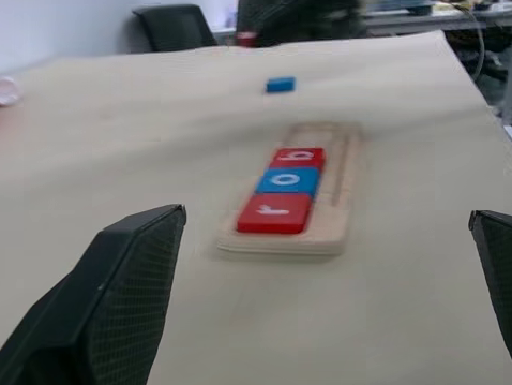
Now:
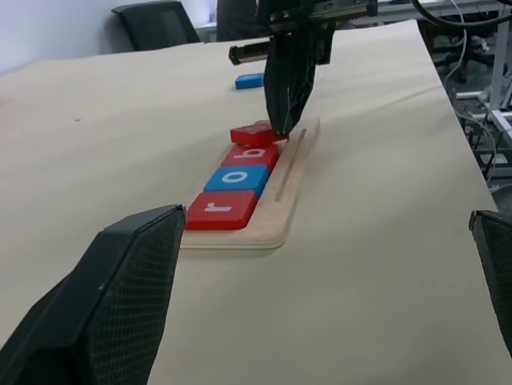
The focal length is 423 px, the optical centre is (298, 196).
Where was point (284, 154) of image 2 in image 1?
[332, 159]
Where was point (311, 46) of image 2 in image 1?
moved
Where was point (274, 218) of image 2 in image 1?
[332, 223]
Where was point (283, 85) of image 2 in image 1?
moved
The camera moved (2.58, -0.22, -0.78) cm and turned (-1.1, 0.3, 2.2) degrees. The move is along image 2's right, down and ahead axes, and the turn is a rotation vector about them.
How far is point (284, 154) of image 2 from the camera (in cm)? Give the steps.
In image 1: (332, 159)
Lens distortion: small
Without the rotation = (332, 159) rotated by (1.1, -0.3, -2.2) degrees = (328, 150)
Shift in x = 328 - 284 = 44 px
Pixels from centre = 328 - 298 = 30 px
Depth = (focal length · move right - pixels from centre · move ahead) / shift = (423 · 2.58 - 30 · (-0.78)) / 44 = (1091.34 - (-23.4)) / 44 = 1114.74 / 44 = 25.3 cm
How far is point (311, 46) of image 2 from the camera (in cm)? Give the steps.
In image 1: it moved, so can't triangulate
Estimated depth ≈ 27.2 cm
